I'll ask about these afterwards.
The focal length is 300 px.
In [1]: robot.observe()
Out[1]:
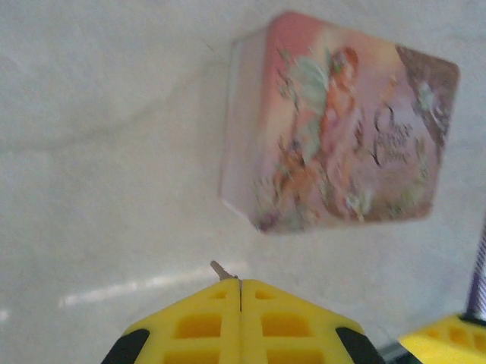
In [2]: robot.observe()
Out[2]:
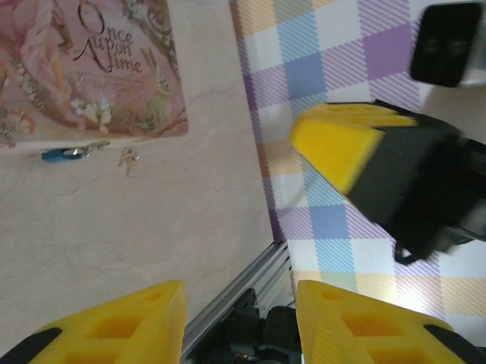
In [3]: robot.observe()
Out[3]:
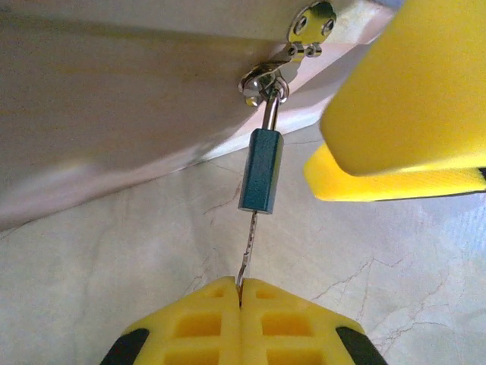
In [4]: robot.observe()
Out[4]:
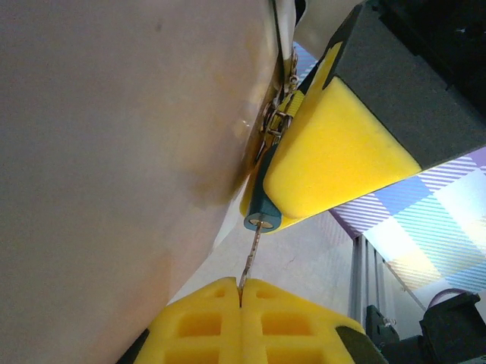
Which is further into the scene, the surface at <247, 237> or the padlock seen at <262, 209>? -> The surface at <247, 237> lies farther out.
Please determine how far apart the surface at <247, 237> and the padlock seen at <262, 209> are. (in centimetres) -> ~27.6 cm
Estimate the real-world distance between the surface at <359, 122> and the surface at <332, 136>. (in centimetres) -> The distance is about 0.8 cm.
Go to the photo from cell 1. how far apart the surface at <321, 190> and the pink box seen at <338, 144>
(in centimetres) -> I'd say 4.4 cm.
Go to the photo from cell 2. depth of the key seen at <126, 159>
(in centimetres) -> Close to 38.5 cm.
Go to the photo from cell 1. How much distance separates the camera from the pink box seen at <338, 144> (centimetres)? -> The pink box seen at <338, 144> sits about 27.0 cm away.
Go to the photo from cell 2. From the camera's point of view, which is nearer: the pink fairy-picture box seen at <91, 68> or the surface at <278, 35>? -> The pink fairy-picture box seen at <91, 68> is closest.
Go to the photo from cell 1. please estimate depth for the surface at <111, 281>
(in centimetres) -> 29.2 cm or so.
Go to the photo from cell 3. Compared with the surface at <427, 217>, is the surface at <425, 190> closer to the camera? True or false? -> true
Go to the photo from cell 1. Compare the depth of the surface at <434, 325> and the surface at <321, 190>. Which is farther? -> The surface at <321, 190> sits farther back.
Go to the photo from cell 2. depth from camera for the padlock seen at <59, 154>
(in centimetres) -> Roughly 28.8 cm from the viewpoint.
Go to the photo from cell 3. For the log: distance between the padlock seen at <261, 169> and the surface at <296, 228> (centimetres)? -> 6.6 cm or so.
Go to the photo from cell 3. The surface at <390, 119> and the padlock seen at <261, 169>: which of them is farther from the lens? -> The padlock seen at <261, 169> sits farther back.
